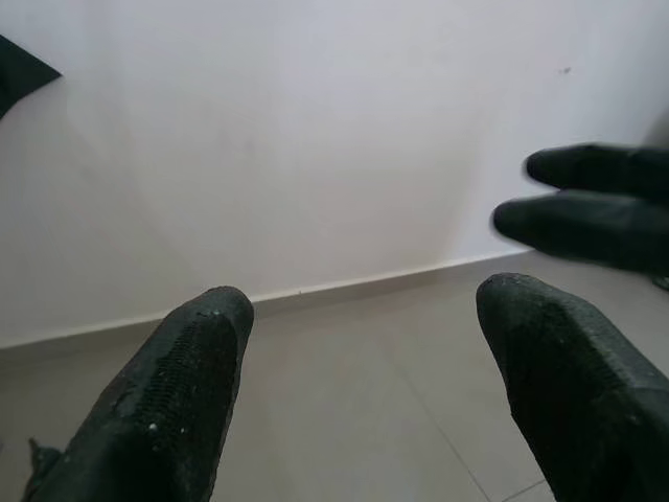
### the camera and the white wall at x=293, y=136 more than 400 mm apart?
yep

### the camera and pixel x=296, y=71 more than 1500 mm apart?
nope

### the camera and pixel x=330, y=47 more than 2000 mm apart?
nope

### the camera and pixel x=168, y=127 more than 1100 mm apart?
nope

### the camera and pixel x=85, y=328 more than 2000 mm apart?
nope

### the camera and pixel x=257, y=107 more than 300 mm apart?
yep

